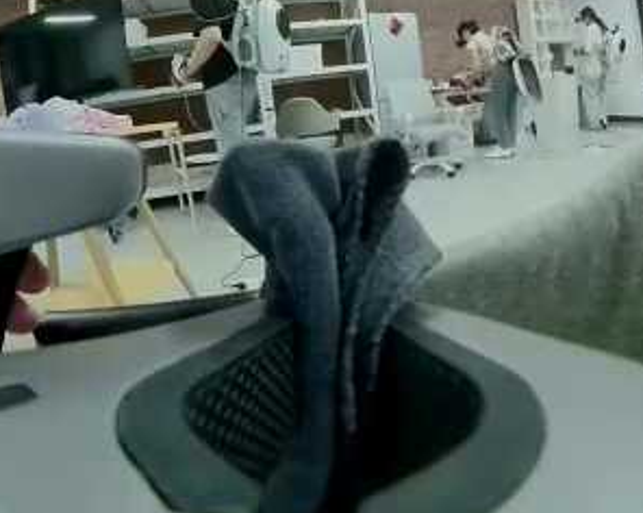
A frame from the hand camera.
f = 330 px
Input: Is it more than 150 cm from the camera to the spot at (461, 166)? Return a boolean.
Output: True
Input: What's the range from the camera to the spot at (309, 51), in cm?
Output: 242.6 cm from the camera.
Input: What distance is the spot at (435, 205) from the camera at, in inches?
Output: 80.9 in from the camera.
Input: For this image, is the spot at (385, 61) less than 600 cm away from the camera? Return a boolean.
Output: True
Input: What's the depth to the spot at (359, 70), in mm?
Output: It's about 2769 mm away.
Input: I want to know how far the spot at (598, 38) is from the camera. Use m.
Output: Its depth is about 2.566 m.
